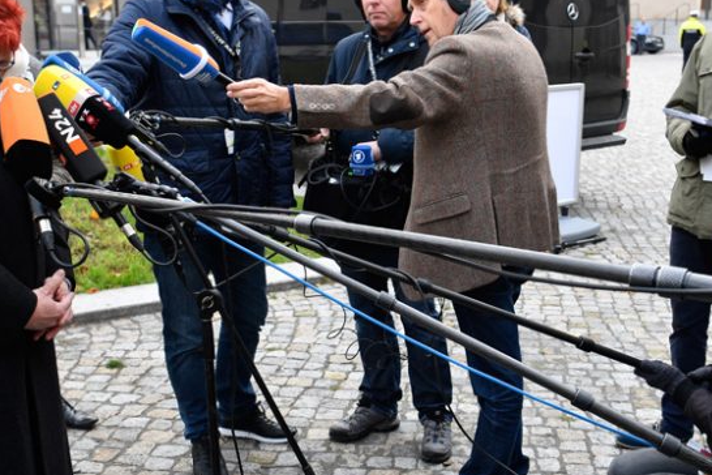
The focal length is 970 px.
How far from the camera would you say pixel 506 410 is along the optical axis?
11.6 ft

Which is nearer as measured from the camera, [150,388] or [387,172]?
[387,172]

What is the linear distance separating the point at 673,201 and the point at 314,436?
1951mm

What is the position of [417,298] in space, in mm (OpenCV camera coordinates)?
(161, 157, 2518)

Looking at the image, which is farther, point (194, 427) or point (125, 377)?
point (125, 377)

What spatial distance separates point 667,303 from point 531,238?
325cm

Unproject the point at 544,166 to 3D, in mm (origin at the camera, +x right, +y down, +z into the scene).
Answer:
(693, -262, 3548)

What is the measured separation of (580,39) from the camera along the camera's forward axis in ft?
28.9

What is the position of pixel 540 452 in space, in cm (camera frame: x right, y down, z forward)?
(83, 96, 426)

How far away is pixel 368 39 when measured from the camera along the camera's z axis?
422cm

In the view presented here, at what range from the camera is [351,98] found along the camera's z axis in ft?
9.88

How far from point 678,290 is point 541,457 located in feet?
10.0

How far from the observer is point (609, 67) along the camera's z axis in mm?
9121

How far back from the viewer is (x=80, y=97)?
2639mm

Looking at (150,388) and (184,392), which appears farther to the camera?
(150,388)

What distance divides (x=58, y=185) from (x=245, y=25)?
1.82 metres

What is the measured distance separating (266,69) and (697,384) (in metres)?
2.18

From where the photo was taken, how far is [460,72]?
3206mm

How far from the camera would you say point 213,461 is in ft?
7.94

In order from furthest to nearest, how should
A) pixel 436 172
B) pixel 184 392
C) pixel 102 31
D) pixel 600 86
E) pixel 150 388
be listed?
1. pixel 102 31
2. pixel 600 86
3. pixel 150 388
4. pixel 184 392
5. pixel 436 172

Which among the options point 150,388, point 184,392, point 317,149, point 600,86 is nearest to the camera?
point 184,392

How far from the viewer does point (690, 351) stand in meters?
4.14

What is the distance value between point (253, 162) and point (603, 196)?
6391 mm
